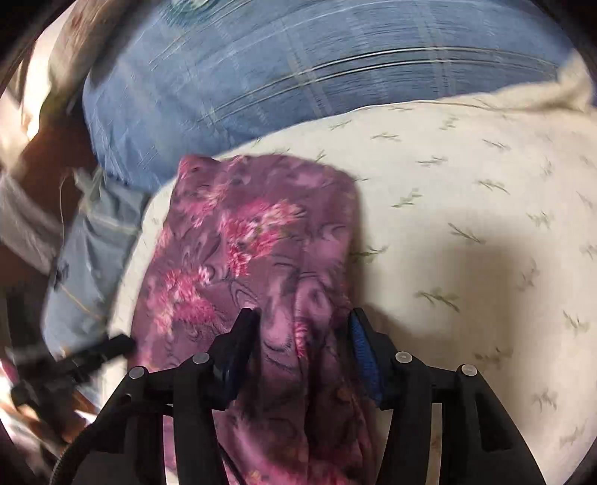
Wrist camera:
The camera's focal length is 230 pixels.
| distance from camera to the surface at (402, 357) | 68 mm. |
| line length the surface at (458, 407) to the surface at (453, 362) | 43 mm. |
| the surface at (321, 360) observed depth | 88 mm. |
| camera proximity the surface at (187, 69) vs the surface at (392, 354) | The surface at (392, 354). |
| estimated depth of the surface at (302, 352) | 85 mm. |
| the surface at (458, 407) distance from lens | 44 mm. |
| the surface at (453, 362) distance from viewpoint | 79 mm. |
